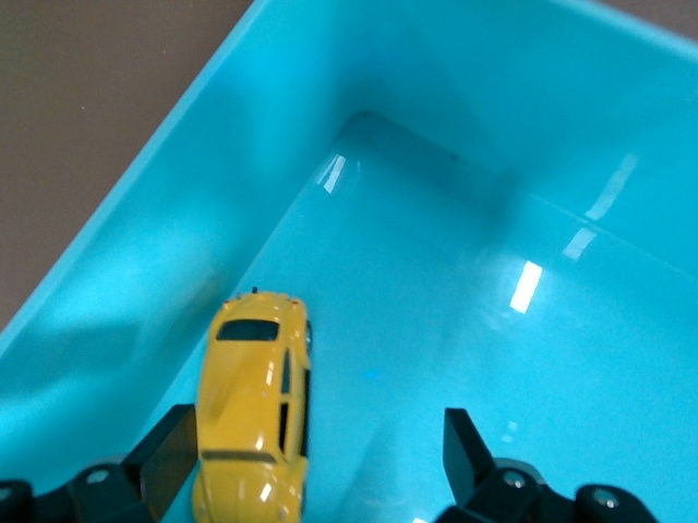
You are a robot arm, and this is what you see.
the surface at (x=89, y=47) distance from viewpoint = 25 centimeters
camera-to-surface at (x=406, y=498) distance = 19 centimeters
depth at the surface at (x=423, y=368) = 20 centimeters
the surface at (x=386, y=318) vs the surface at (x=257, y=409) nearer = the surface at (x=257, y=409)
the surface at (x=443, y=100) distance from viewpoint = 19 centimeters
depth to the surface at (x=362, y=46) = 18 centimeters
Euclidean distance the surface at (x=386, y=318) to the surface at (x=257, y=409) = 7 centimeters
